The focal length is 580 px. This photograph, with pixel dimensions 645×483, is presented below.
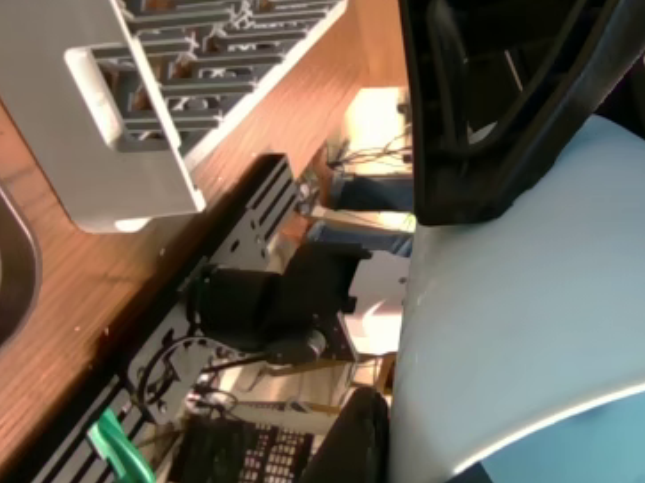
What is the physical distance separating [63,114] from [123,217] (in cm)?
7.4

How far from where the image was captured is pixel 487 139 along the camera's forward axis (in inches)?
3.82

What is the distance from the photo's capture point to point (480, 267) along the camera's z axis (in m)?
0.080

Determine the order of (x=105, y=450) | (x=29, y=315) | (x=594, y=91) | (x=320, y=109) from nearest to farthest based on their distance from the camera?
1. (x=594, y=91)
2. (x=29, y=315)
3. (x=105, y=450)
4. (x=320, y=109)

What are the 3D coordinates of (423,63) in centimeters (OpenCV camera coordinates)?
(2.2, -3.8, 11.9)

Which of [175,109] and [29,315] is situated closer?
[29,315]

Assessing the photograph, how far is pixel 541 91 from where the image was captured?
0.097 m

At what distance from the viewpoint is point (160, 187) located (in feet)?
1.177

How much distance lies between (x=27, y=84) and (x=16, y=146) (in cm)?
4.4

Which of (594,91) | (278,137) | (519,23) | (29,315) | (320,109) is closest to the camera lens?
(594,91)

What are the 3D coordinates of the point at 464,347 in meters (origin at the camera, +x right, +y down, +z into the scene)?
(0.017, 0.013, 0.068)

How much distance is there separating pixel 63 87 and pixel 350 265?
0.711ft

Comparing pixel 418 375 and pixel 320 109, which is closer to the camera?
pixel 418 375

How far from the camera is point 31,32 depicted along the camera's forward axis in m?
0.314

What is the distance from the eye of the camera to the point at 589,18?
9.9 cm

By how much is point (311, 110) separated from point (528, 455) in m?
0.645

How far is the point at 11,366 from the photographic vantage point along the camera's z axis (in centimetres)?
37.0

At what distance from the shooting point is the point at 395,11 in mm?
842

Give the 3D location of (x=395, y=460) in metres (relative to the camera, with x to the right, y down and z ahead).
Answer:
(0.009, 0.027, 0.071)

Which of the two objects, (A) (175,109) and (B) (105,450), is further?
(A) (175,109)

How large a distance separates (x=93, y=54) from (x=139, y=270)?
0.616 ft

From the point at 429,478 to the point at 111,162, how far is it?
331 mm

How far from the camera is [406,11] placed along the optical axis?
0.126 meters
